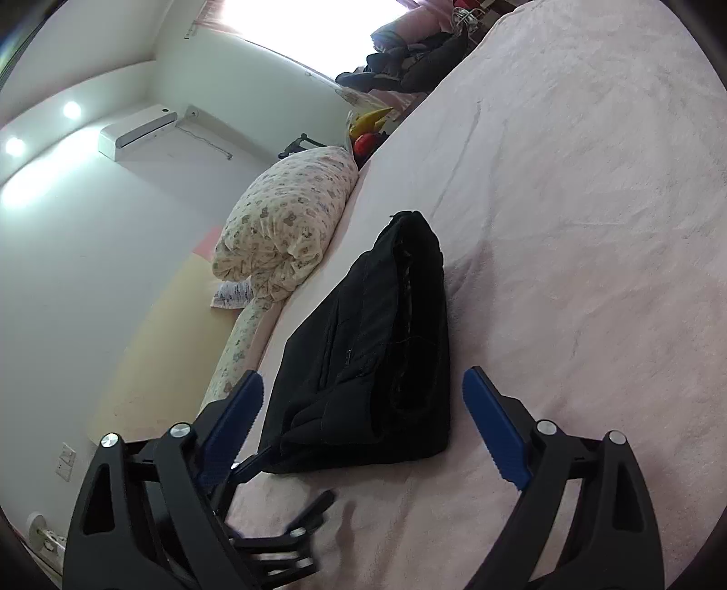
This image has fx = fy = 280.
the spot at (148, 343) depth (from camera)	1.044m
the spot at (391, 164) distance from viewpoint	0.769m
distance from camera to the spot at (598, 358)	0.098m
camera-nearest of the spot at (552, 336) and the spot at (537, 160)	the spot at (552, 336)
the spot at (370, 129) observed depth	1.789m
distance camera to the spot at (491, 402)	0.088m
